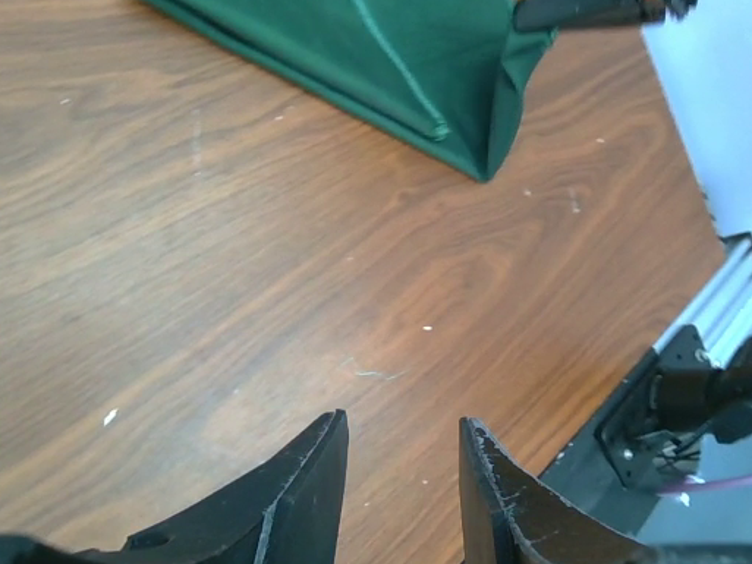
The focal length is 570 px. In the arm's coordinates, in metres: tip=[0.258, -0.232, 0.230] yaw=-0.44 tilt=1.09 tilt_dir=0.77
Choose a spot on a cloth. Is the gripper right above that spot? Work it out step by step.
Cloth: at (421, 56)
Spot straight below the gripper: (201, 417)
Offset right in the picture: about 0.144 m
Offset up in the picture: about 0.274 m
Picture right, in the arm's axes = (cos(yaw), sin(yaw)) = (cos(-0.44), sin(-0.44)) = (0.905, -0.426)
Picture up, in the arm's axes = (-sin(yaw), cos(yaw)) = (0.426, 0.905)
Move = offset right * picture right + offset up * picture up = 0.144 * (0.905, -0.426) + 0.274 * (0.426, 0.905) = (0.247, 0.187) m
Goal = tip + move = (0.258, -0.232) + (0.247, 0.187) = (0.505, -0.045) m
Distance to move = sqrt(0.247^2 + 0.187^2) = 0.310 m
Lined up (within 0.02 m)? 0.310 >= 0.02, so no
